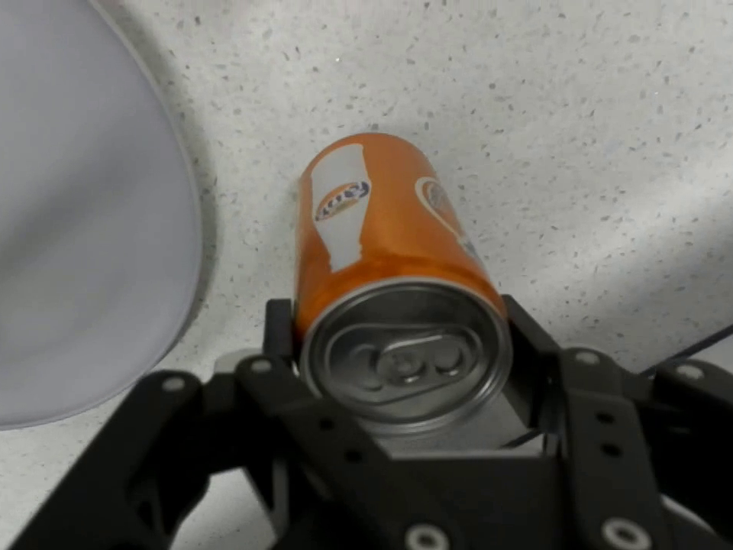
| object width the can at (402, 331) | 2.2 inches |
